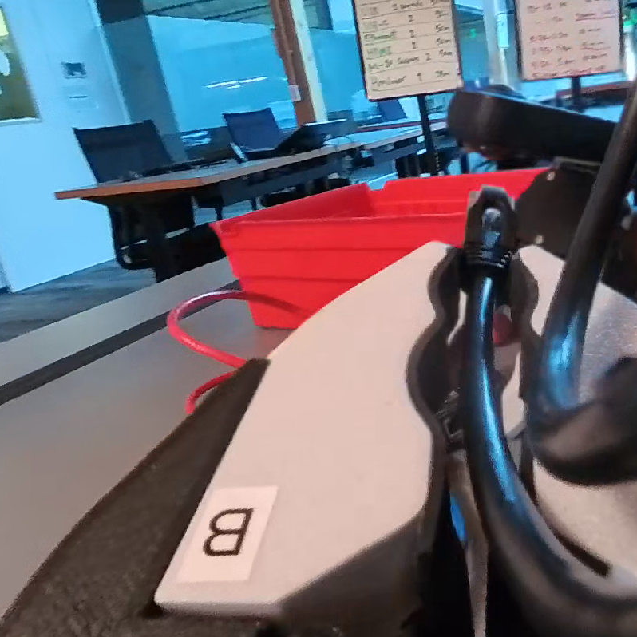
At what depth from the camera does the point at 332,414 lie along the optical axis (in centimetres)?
8.8

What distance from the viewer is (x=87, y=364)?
65.1 centimetres

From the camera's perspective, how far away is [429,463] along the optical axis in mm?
78

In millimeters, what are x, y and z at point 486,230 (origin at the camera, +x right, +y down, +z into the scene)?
(38, -19, 135)

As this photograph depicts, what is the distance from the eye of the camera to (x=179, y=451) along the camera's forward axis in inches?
3.44

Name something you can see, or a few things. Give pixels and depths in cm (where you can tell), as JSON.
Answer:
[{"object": "black round ethernet cord", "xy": [472, 371]}, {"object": "thin red ethernet cord", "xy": [178, 328]}, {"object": "red plastic bin", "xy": [353, 247], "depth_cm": 51.0}]

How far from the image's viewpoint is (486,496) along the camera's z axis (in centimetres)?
8.1

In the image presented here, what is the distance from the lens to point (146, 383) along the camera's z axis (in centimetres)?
56.1

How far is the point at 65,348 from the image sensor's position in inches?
28.44

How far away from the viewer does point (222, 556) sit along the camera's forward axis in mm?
73
